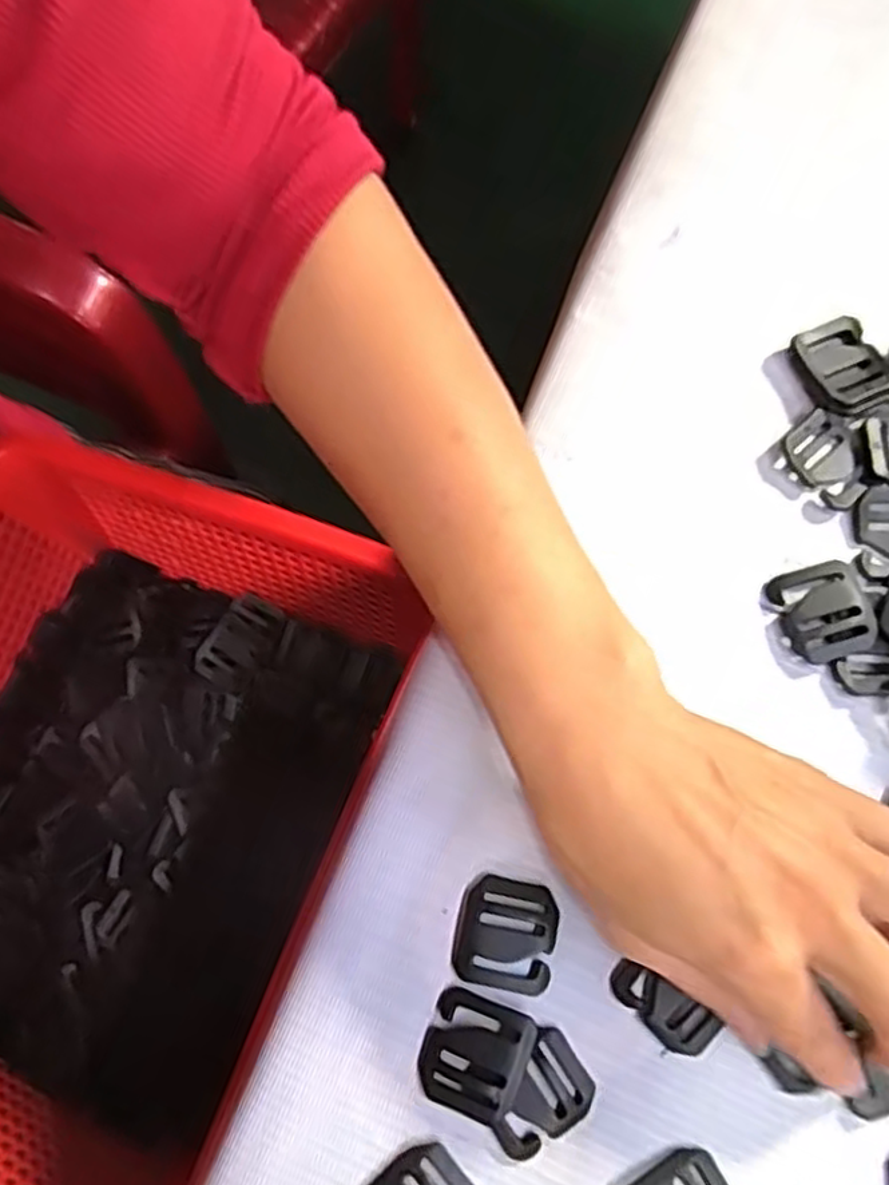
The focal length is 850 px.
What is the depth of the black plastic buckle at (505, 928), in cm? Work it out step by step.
Edges: (516, 879), (495, 991)
Actual size ≈ 3.8 cm
Size in pixels = √((516 − 495)² + (991 − 879)²) = 114 px
Distance = focal length × actual size ÷ size in pixels = 850 × 3.8 ÷ 114 = 28.3 cm
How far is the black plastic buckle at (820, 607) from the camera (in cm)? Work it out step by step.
Edges: (778, 626), (872, 597)
Actual size ≈ 3.5 cm
Size in pixels = √((872 − 778)² + (626 − 597)²) = 98 px
Distance = focal length × actual size ÷ size in pixels = 850 × 3.5 ÷ 98 = 30.4 cm
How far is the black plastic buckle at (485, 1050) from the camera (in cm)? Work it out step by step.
Edges: (498, 1003), (453, 1111)
Actual size ≈ 3.7 cm
Size in pixels = √((498 − 453)² + (1111 − 1003)²) = 117 px
Distance = focal length × actual size ÷ size in pixels = 850 × 3.7 ÷ 117 = 26.9 cm
